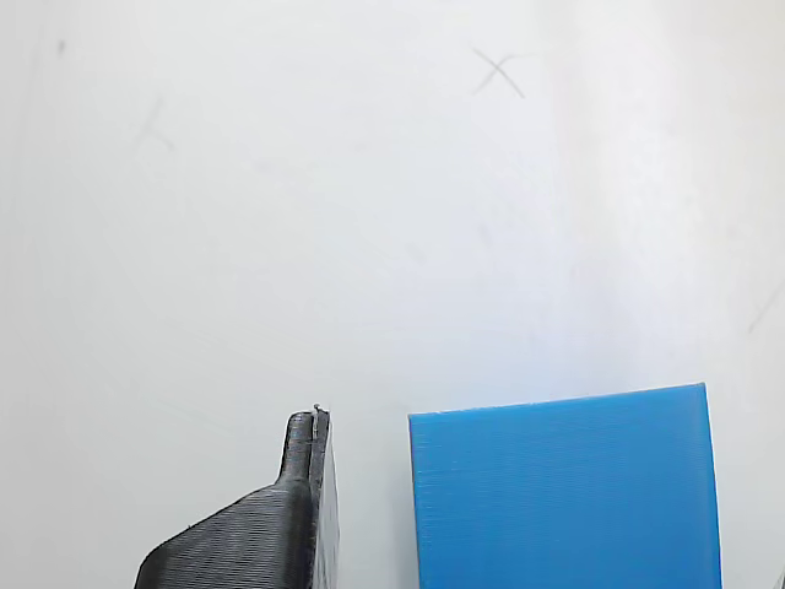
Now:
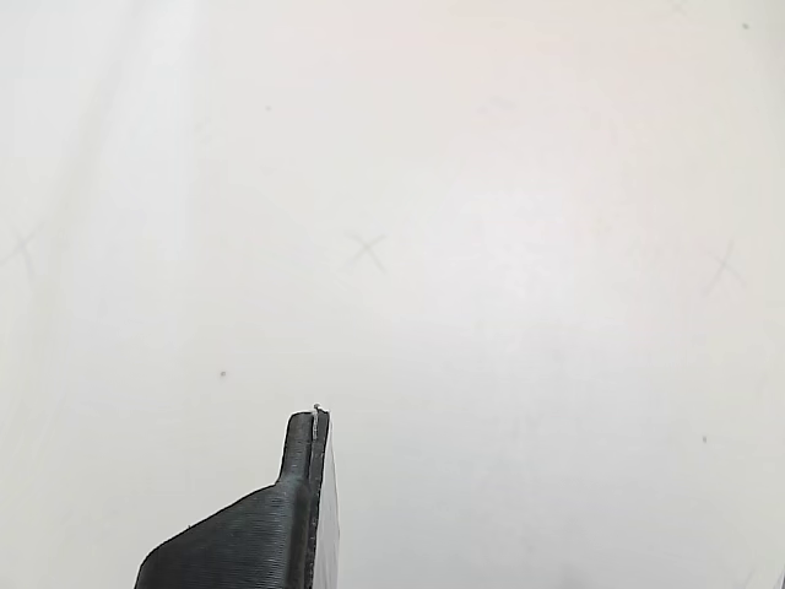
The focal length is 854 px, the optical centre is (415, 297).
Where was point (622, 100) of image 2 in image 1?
out of view
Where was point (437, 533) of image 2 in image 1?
out of view
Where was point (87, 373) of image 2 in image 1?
out of view
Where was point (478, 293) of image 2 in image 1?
out of view
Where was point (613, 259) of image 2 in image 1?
out of view
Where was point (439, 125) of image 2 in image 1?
out of view
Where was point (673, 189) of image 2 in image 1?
out of view
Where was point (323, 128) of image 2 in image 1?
out of view
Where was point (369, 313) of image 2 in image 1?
out of view
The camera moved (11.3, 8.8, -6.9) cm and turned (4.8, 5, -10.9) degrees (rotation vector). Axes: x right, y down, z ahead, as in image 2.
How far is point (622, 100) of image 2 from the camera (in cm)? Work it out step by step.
In image 1: out of view, so can't triangulate
Depth by eye ≈ 25.8 cm
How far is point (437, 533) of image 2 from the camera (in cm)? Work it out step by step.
In image 1: out of view, so can't triangulate
Depth by eye ≈ 20.6 cm
